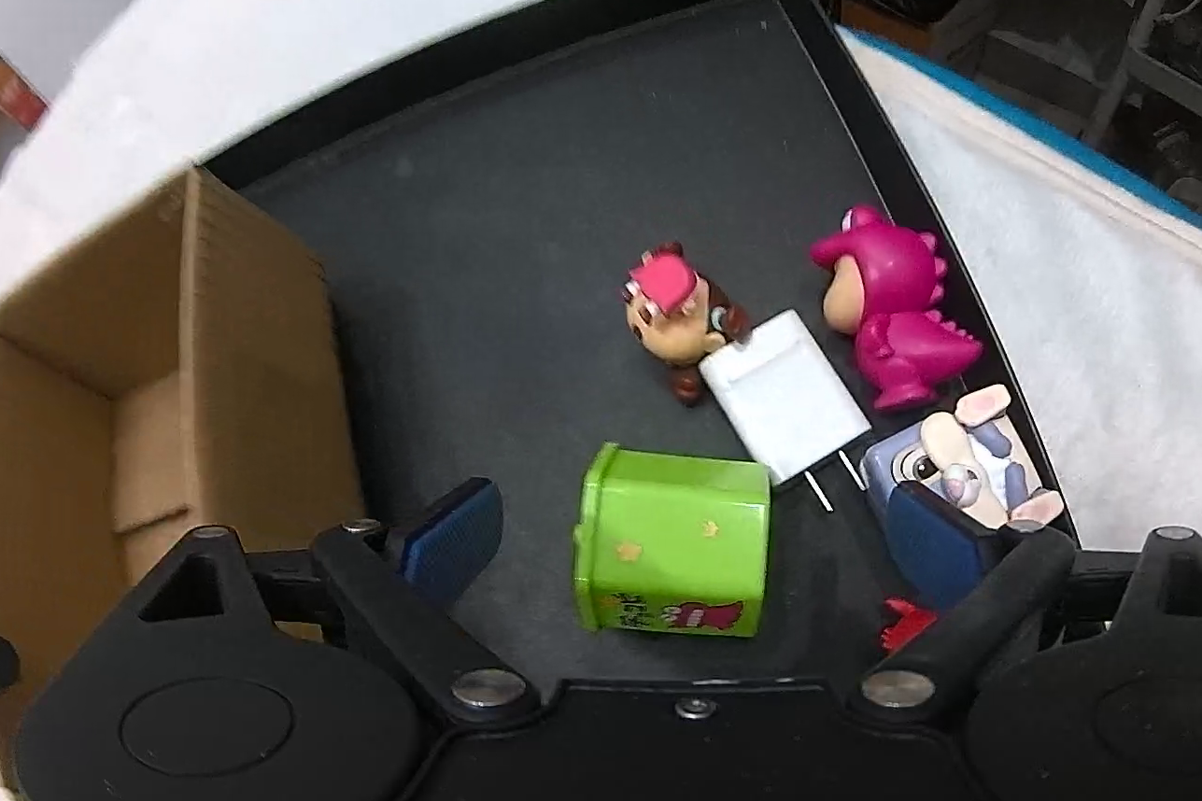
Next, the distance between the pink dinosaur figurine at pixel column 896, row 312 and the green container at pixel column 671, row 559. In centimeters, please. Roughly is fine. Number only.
10
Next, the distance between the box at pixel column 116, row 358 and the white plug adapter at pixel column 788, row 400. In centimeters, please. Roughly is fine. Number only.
29
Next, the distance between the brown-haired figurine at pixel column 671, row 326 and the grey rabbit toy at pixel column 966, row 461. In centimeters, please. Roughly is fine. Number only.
10
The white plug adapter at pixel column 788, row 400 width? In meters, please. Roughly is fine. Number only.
0.04
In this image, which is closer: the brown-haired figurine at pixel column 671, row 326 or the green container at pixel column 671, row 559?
green container
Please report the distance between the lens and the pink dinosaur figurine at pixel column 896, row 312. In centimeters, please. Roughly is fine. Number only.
21
